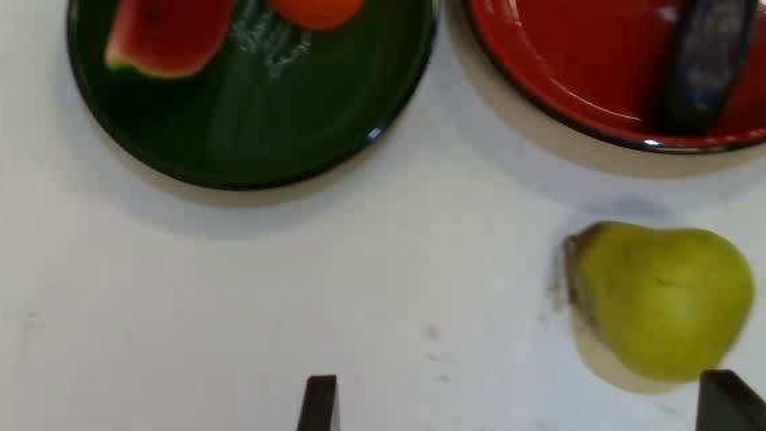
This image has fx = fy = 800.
dist the pear near x=659, y=298 to the eggplant near x=714, y=30:
16 centimeters
the pear near x=659, y=298 est. width:
9 centimeters
